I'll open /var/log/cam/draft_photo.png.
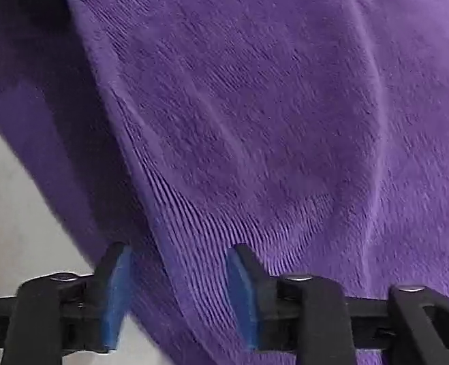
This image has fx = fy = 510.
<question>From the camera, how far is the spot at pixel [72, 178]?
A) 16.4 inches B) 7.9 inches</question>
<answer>B)</answer>
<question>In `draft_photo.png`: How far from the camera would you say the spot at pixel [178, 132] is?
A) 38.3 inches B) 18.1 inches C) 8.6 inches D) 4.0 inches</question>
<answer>C)</answer>
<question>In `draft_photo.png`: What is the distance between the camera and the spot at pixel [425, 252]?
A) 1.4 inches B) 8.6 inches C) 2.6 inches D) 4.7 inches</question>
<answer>B)</answer>
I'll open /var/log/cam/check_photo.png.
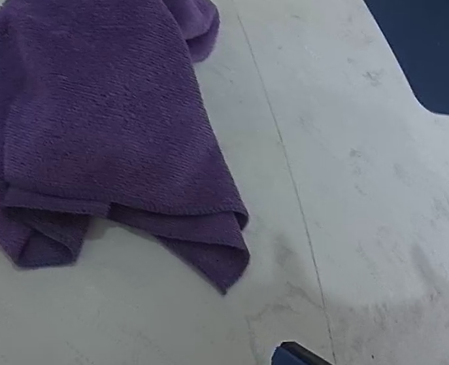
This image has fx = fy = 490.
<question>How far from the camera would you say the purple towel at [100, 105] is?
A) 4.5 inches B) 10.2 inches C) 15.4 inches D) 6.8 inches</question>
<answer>B)</answer>
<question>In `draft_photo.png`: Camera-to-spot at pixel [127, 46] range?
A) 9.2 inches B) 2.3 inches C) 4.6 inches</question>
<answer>A)</answer>
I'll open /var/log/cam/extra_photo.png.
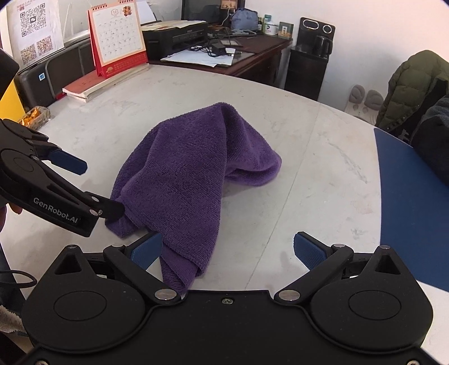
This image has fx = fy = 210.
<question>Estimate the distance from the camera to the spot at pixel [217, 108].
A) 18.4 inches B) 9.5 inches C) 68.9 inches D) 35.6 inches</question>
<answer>B)</answer>
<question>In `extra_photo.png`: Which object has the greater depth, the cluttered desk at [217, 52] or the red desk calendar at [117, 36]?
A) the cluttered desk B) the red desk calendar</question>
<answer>A)</answer>
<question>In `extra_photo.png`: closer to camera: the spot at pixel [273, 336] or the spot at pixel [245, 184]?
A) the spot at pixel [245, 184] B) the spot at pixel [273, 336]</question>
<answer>B)</answer>
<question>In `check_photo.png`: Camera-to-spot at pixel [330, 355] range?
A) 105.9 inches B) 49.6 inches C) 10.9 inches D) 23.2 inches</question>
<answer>C)</answer>
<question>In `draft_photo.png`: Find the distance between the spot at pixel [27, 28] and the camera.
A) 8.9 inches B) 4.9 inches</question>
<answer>A)</answer>
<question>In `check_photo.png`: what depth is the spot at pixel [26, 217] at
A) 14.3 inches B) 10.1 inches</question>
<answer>B)</answer>
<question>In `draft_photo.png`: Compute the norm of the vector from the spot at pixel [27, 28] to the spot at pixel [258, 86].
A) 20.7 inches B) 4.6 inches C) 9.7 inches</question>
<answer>B)</answer>
